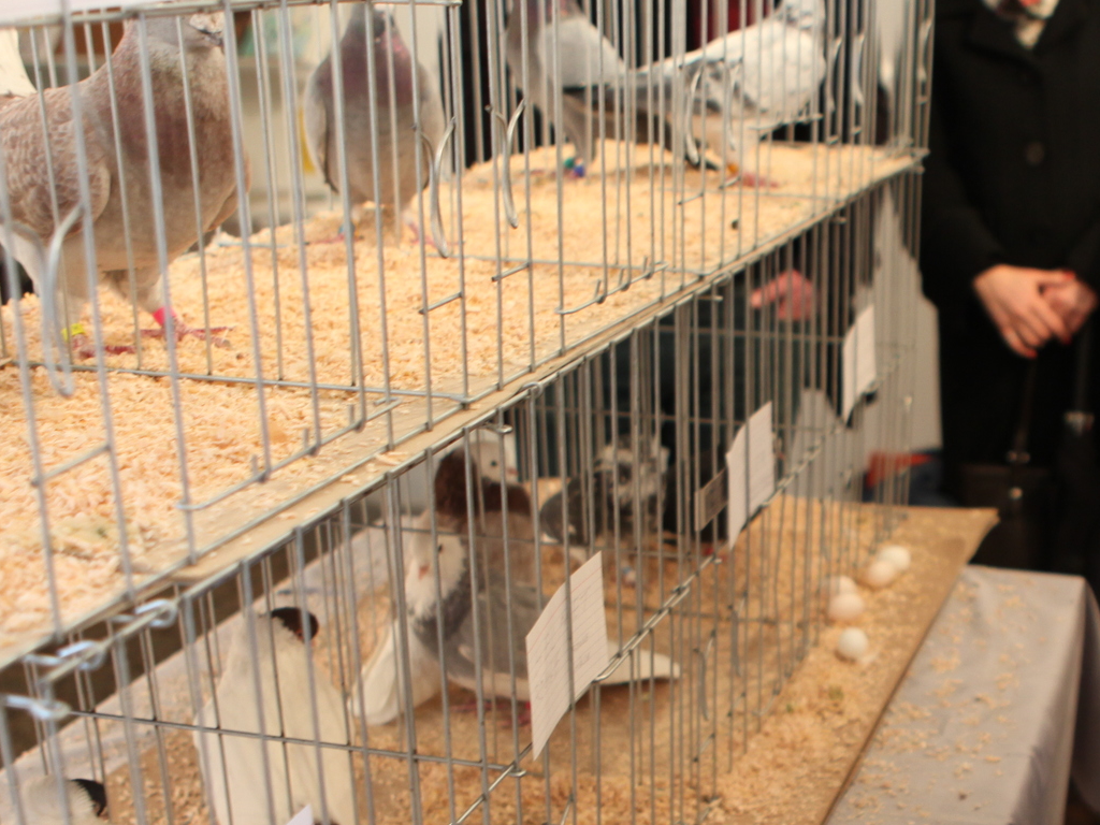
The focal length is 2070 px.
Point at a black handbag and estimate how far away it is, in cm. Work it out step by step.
Pixel: (1058, 494)
Opposite edges: (1061, 572), (1074, 335)
Apparent span = √((1074 − 1061)² + (572 − 335)²) = 237 px
True span ≈ 25.7 cm
Depth = focal length × true span / apparent span = 2070 × 25.7 / 237 = 224.5 cm
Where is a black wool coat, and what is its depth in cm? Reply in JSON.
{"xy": [1045, 199], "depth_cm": 220.2}
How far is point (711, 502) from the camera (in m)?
1.550
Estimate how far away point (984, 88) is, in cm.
219.8
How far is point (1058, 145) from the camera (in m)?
2.191
